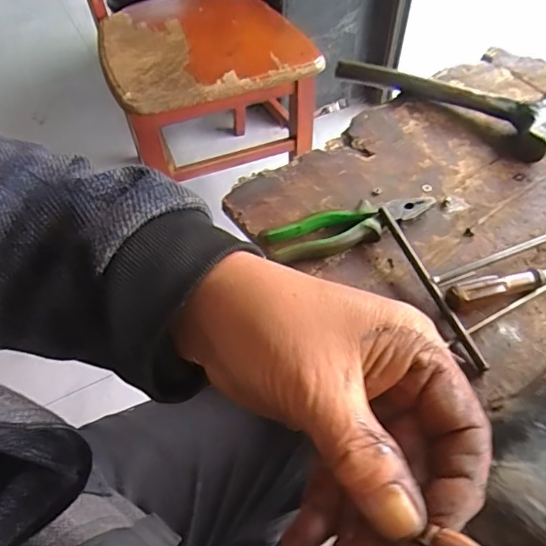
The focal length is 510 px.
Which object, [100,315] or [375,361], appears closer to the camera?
[375,361]

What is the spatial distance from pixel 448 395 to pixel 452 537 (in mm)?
52

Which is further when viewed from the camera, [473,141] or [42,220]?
[473,141]

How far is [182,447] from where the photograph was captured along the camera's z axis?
486 mm

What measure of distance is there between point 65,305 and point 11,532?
0.112m

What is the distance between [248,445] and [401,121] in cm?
44.3

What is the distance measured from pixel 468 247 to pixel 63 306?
434mm

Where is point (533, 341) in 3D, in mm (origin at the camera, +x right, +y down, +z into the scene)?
(250, 65, 478)

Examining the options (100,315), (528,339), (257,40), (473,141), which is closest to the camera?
(100,315)

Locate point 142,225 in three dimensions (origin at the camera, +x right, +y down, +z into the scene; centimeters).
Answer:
(-5.8, -2.1, 23.2)

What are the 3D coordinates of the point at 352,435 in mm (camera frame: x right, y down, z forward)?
(29, 59, 180)

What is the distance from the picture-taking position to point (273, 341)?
0.194 metres

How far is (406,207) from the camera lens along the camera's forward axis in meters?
0.558

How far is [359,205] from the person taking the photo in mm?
558

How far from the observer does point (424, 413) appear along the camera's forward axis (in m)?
0.198

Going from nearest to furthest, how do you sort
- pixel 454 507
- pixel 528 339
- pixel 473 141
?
pixel 454 507
pixel 528 339
pixel 473 141

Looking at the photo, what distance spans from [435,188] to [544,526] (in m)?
0.442

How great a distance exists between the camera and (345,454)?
7.06 inches

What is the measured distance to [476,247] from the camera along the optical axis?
1.790 feet

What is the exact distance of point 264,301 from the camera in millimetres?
203

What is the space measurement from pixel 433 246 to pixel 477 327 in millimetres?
108

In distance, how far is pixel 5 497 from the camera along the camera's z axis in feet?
0.814

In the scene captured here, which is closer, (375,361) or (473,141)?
(375,361)
